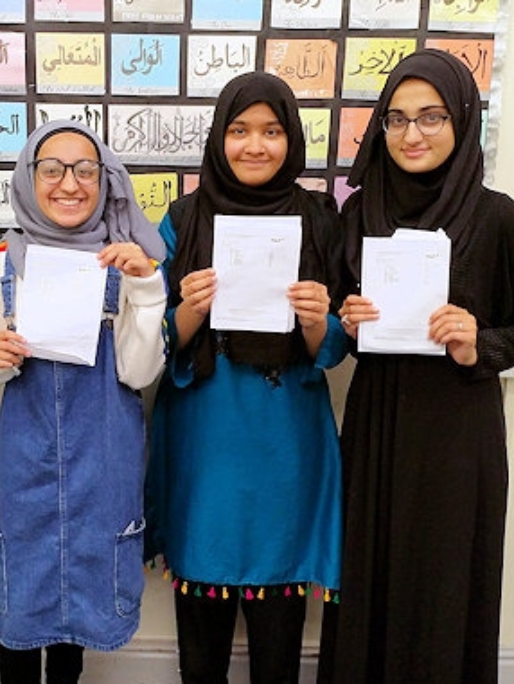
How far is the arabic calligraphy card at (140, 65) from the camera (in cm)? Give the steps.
Endpoints: (110, 65), (180, 65)
Physical size: about 15.5 cm
Apparent size = 180 - 110 = 70 px
Focal length: about 870 px
Distance from the camera = focal length * physical size / apparent size = 870 * 15.5 / 70 = 192.6 cm
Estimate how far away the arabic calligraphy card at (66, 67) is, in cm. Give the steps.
Endpoints: (35, 63), (105, 63)
Physical size: about 15.6 cm
Apparent size = 105 - 35 = 70 px
Distance from the camera = focal length * physical size / apparent size = 870 * 15.6 / 70 = 193.9 cm
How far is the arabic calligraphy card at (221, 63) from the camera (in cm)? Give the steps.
Endpoints: (186, 66), (255, 66)
Physical size: about 15.3 cm
Apparent size = 255 - 186 = 69 px
Distance from the camera = focal length * physical size / apparent size = 870 * 15.3 / 69 = 192.9 cm
